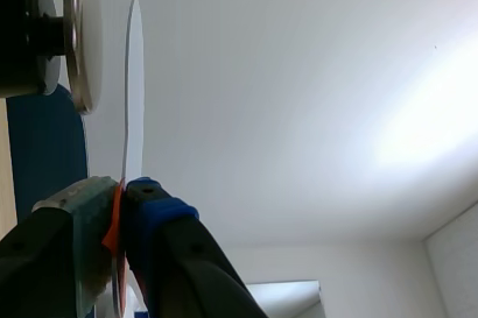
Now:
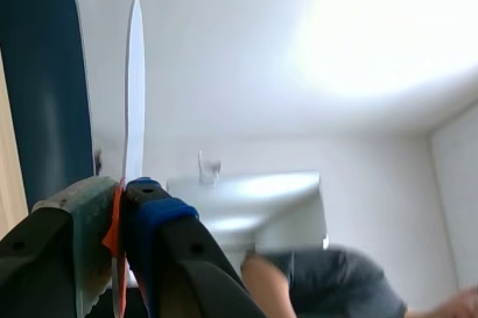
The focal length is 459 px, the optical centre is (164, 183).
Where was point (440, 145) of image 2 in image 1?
[438, 251]
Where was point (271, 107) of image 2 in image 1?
[267, 215]
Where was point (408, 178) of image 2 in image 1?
[410, 286]
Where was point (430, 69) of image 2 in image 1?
[419, 179]
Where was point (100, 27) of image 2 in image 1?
[104, 140]
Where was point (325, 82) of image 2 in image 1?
[319, 191]
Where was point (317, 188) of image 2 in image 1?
[318, 296]
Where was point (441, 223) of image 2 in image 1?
out of view
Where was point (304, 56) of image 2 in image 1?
[297, 167]
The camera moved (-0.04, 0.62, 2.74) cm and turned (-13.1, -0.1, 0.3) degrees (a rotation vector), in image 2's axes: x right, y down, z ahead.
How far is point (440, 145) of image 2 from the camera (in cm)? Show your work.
Match in image 1: (438, 251)
Lens distortion: small
Without the rotation = (438, 251) rotated by (13.1, 0.1, -0.3) degrees = (437, 144)
Disparity in x = 437 - 440 = -3 px, too small to triangulate
Depth by eye ~ 272.5 cm
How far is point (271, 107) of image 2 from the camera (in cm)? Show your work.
Match in image 1: (267, 215)
Lens distortion: small
Without the rotation = (267, 215) rotated by (13.1, 0.1, -0.3) degrees = (269, 109)
Disparity in x = 269 - 271 = -2 px, too small to triangulate
Depth by eye ~ 242.1 cm
